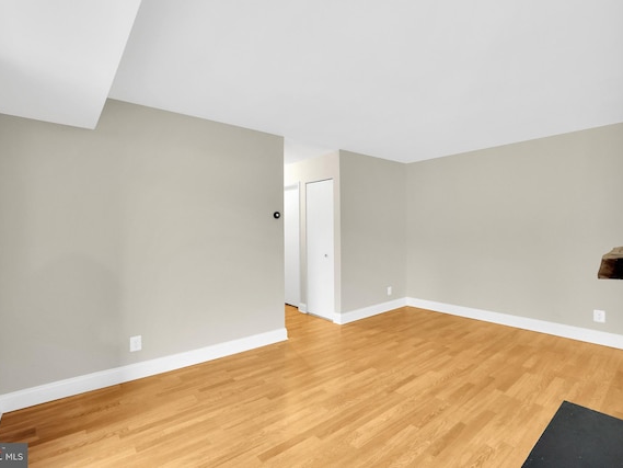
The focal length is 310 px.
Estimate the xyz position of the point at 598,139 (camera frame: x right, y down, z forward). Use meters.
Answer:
(3.15, -1.04, 3.56)

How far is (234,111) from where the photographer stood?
9.57 ft

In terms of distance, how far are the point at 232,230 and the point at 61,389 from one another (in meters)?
1.87

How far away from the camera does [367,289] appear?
4649 mm

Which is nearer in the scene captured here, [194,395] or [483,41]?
[483,41]

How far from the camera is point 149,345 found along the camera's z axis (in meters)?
2.74

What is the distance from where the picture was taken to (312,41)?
6.17 ft

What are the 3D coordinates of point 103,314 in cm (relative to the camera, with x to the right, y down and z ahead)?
(-171, 66, 254)

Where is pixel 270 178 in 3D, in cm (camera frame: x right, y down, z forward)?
(-47, -64, 359)

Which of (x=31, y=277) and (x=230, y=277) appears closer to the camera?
(x=31, y=277)

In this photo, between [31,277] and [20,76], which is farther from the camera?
[31,277]

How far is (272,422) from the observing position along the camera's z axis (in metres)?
2.10

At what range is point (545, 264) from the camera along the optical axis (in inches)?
155

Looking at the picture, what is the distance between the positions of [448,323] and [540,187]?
205 centimetres

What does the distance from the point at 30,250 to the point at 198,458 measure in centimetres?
191

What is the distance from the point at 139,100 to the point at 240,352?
2568 mm

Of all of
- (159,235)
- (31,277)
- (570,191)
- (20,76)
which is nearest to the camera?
(20,76)

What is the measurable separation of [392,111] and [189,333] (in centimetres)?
286

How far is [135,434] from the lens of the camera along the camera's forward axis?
1.95 metres

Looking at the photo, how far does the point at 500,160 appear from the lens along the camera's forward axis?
14.0 feet

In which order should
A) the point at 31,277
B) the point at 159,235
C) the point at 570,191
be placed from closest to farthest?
the point at 31,277 → the point at 159,235 → the point at 570,191

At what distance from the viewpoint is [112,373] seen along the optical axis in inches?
101

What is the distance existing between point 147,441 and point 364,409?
1.42 meters
